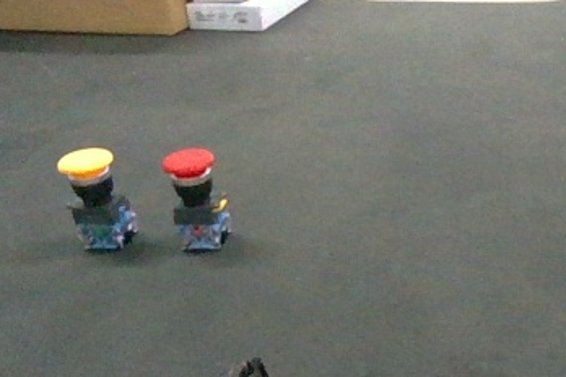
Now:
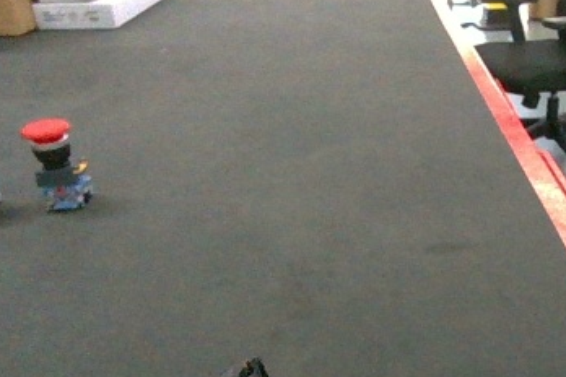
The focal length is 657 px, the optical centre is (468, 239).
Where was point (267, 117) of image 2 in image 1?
[417, 147]
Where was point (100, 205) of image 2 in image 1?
[237, 248]
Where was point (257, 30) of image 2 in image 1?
[404, 39]
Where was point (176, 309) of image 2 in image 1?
out of view
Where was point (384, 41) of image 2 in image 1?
[540, 60]
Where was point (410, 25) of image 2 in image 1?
out of view
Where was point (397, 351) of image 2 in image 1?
out of view
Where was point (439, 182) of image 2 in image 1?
out of view
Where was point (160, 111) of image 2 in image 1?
[303, 131]
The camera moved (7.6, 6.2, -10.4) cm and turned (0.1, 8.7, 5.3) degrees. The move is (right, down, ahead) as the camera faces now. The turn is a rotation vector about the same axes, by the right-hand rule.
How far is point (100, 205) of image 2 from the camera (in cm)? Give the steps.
Same point in image 1: (237, 248)
Lens distortion: small
Corrected for the turn = (237, 248) rotated by (-0.1, -8.7, -5.3) degrees = (120, 277)
Shift in y = 277 - 205 = 72 px
Pixels from centre = 277 - 239 = 38 px
Depth = (focal length * move down - pixels from centre * move ahead) / shift = (657 * 6.2 - 38 * (-10.4)) / 72 = (4073.4 - (-395.2)) / 72 = 4468.6 / 72 = 62.1 cm
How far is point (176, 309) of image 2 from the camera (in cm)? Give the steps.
Same point in image 1: out of view, so can't triangulate
Depth: about 47.7 cm
